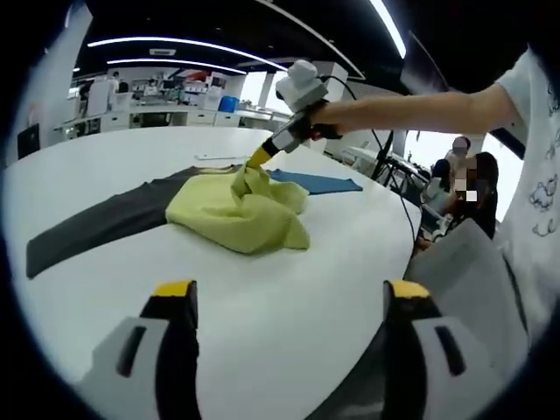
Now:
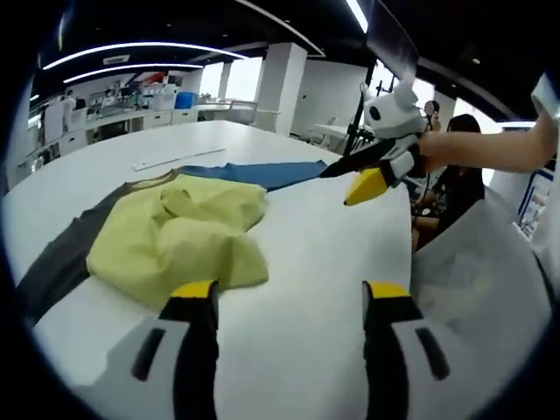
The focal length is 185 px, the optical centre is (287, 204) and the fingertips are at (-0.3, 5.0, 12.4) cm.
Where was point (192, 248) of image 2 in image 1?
[266, 215]
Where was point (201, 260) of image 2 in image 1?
[270, 224]
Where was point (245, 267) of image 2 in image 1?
[295, 237]
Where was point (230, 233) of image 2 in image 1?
[290, 211]
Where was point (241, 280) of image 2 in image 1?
[291, 244]
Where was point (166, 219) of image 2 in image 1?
[244, 193]
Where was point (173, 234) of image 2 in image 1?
[254, 204]
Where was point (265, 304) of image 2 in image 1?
[305, 263]
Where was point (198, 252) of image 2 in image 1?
[269, 218]
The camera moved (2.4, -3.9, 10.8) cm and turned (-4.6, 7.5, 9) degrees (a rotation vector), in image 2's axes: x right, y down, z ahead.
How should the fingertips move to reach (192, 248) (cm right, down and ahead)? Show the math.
In image 1: (266, 215)
Lens distortion: too large to triangulate
Depth ≈ 14.4 cm
Right of the camera ≈ -8.4 cm
Down from the camera ≈ 3.8 cm
From the fingertips = (right, down, depth) - fingertips = (-8.4, 3.8, 14.4) - (-0.3, 5.0, 12.4) = (-8.1, -1.2, 2.0) cm
Between the fingers? no
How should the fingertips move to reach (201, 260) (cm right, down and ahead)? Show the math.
In image 1: (270, 224)
Lens distortion: too large to triangulate
Depth ≈ 14.7 cm
Right of the camera ≈ -7.7 cm
Down from the camera ≈ 5.0 cm
From the fingertips = (right, down, depth) - fingertips = (-7.7, 5.0, 14.7) - (-0.3, 5.0, 12.4) = (-7.4, 0.0, 2.3) cm
Between the fingers? no
